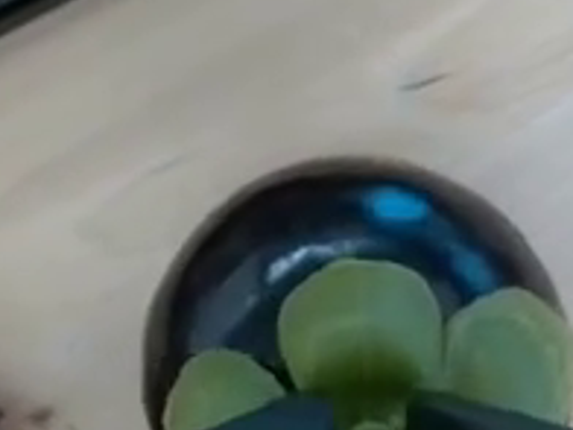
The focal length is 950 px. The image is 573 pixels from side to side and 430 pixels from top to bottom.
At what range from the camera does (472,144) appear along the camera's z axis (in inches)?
7.19

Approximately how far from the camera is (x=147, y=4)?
0.187 meters

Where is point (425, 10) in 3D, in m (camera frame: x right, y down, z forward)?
(0.027, -0.039, 0.185)

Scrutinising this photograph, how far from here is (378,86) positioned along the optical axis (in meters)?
0.184

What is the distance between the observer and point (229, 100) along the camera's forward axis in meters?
0.185

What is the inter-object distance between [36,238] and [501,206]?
0.090 m

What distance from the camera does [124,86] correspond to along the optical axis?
18.6 cm

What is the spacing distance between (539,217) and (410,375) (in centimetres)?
7.6

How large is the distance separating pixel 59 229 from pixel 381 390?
0.092 meters

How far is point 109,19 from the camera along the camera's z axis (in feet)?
0.612

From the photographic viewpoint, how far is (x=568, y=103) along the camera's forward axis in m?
0.182

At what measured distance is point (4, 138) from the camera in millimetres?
186

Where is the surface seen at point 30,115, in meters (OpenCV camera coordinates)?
(-0.050, -0.019, 0.186)

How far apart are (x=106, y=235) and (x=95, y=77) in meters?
0.031

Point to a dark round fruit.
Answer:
(334,223)
